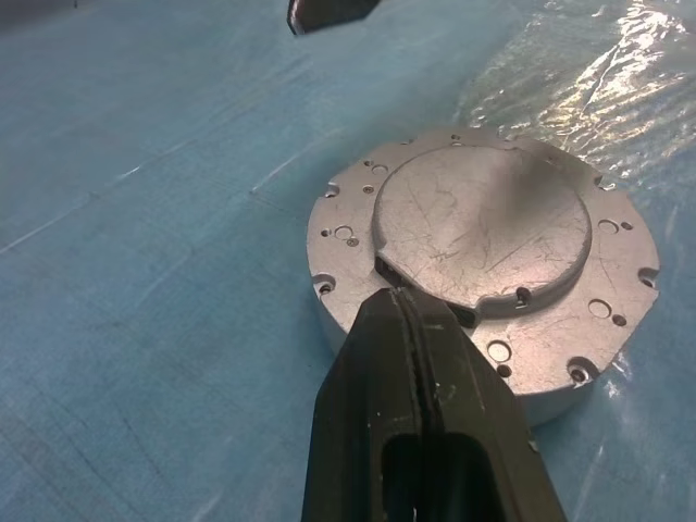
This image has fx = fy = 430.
Q1. depth from camera for the surface at <458, 42>
Measure in cm. A rough figure will do. Tell me briefly.
A1. Around 28 centimeters.

Q2. depth from camera for the lid seen at <494, 255>
Measure in cm. A rough figure will do. Tell me briefly.
A2. Around 11 centimeters.

Q3. depth from camera for the surface at <227, 141>
Measure in cm. A rough figure will do. Tell me briefly.
A3. Around 22 centimeters.

Q4. depth from camera for the surface at <36, 383>
Measure in cm. A rough figure will do. Tell me briefly.
A4. Around 13 centimeters.

